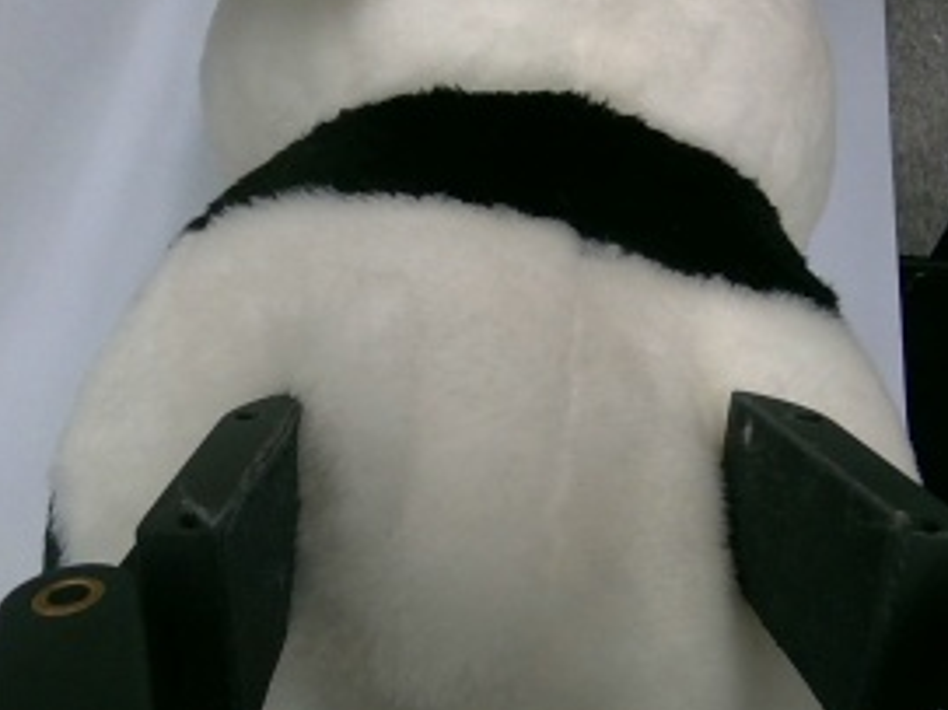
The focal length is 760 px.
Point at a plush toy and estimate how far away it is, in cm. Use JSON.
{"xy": [491, 264], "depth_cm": 9.2}
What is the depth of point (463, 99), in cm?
11.1
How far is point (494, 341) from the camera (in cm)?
8.8
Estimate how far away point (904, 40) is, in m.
1.007
